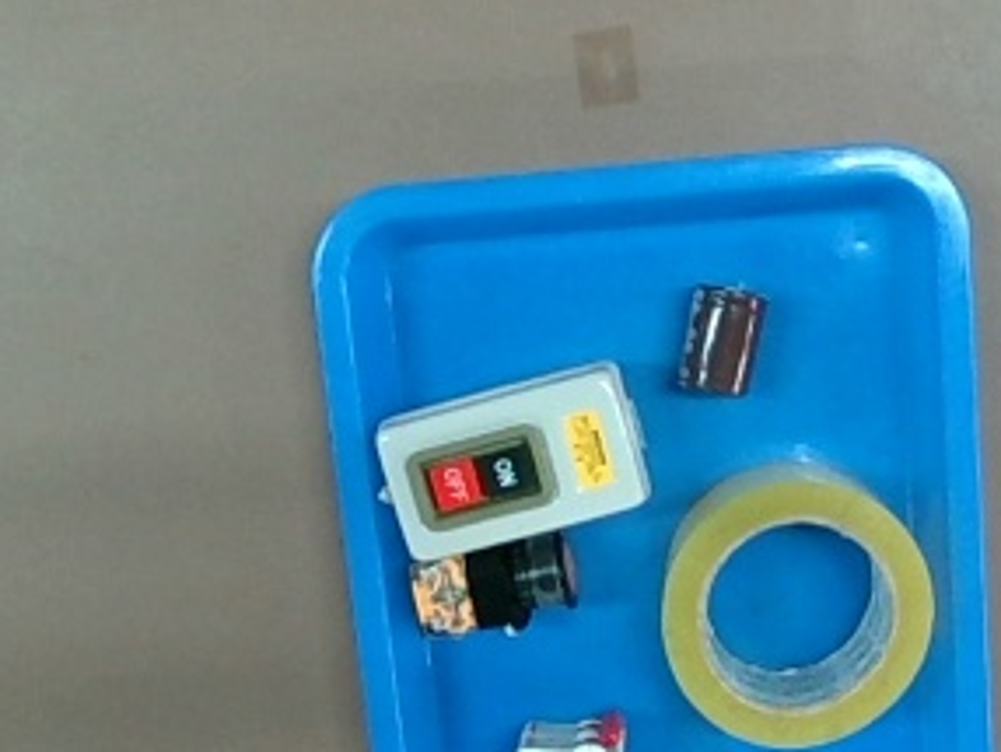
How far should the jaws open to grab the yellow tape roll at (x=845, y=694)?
0.114 meters

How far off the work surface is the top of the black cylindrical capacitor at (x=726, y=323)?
0.027 meters

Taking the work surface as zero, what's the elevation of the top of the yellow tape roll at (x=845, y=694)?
0.049 meters

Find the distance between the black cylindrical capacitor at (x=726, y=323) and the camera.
0.547 meters

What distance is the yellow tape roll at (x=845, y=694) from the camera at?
0.555 meters

